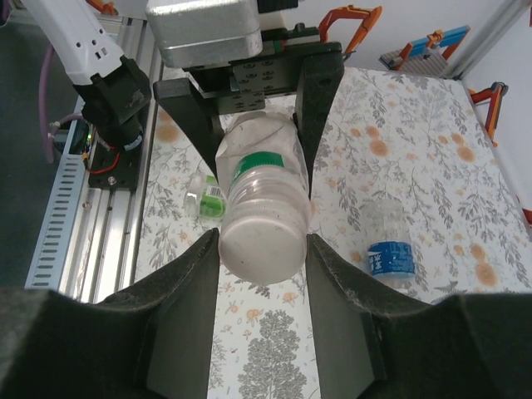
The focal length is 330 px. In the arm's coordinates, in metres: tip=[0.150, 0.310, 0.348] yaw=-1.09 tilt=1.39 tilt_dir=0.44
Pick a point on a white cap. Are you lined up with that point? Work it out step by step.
White cap: pixel (263, 237)
Going straight down, the gripper lands at: (263, 240)
Error right in the image ~ -0.001 m
Error up in the image ~ -0.003 m
Image right, in the arm's axes = (cos(yaw), sin(yaw)) = (cos(-1.09), sin(-1.09)) = (0.462, -0.887)
Image up, in the arm's axes = (-sin(yaw), cos(yaw)) = (0.887, 0.462)
Move = error right * image right + error up * image up = -0.001 * (0.462, -0.887) + (-0.003) * (0.887, 0.462) = (-0.003, 0.000) m
New position = tip + move = (0.150, 0.310) + (-0.003, 0.000) = (0.147, 0.310) m
Length of the move = sqrt((-0.003)**2 + 0.000**2) = 0.003 m
Lined up (within 0.02 m)? 0.003 < 0.02, so yes
